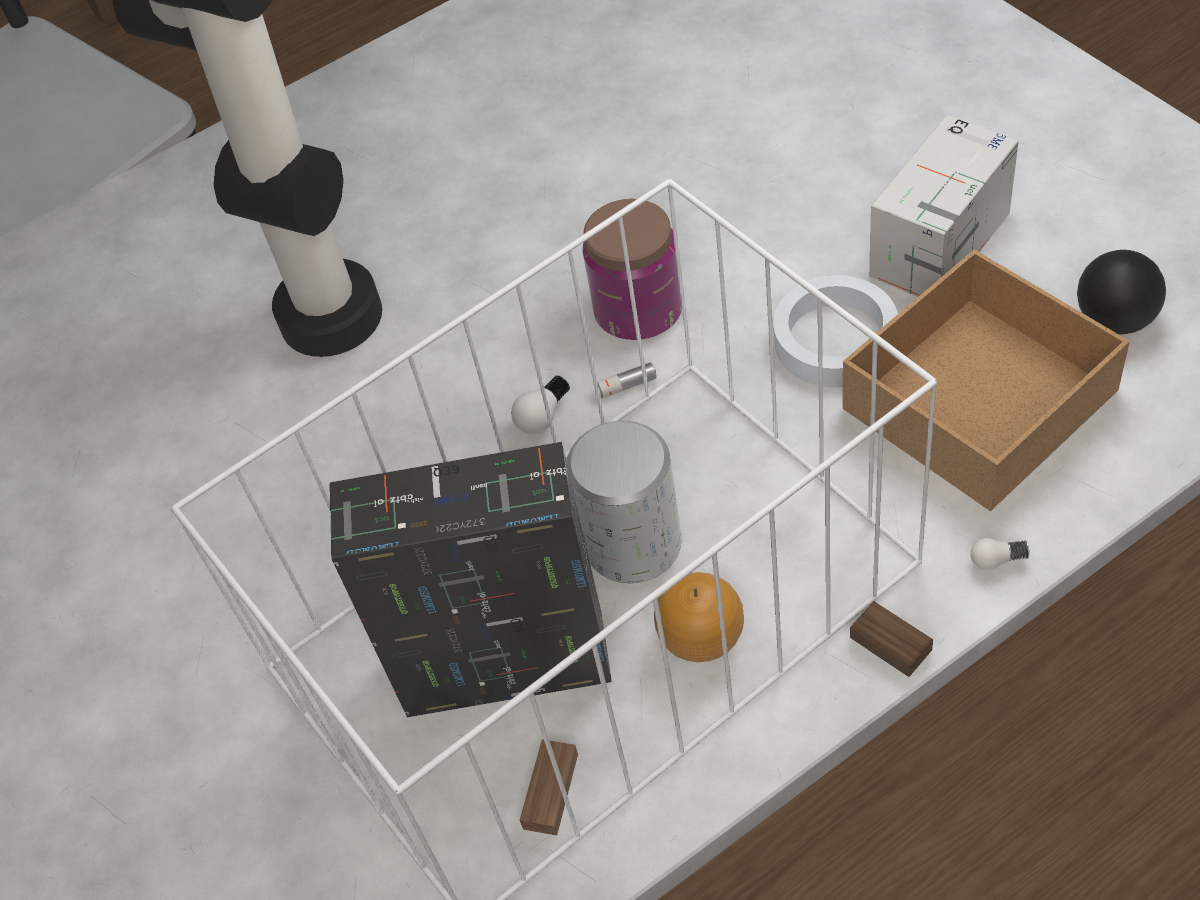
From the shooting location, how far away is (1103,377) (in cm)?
116.1

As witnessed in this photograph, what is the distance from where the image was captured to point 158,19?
46.77 inches

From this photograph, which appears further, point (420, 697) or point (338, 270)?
point (338, 270)

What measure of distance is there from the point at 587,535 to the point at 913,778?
0.949 metres

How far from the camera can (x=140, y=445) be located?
1.292 m

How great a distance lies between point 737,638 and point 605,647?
0.308 ft

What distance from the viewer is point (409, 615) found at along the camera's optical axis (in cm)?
100.0

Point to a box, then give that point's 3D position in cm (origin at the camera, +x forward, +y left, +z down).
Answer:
(941, 205), at (122.9, -27.2, -19.5)

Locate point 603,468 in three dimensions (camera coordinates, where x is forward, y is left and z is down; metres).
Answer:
(1.081, -0.002, 0.013)

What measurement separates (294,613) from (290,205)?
1.023 feet

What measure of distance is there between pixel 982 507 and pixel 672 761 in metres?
0.308

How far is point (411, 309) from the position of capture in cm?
134.8

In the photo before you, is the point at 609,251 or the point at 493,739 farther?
the point at 609,251

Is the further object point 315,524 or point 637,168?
point 637,168

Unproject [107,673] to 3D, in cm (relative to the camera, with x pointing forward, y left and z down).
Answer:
(116.0, 37.0, 16.8)

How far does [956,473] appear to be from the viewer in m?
1.154

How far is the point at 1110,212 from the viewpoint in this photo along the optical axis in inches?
51.84

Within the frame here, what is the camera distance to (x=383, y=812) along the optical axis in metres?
1.058
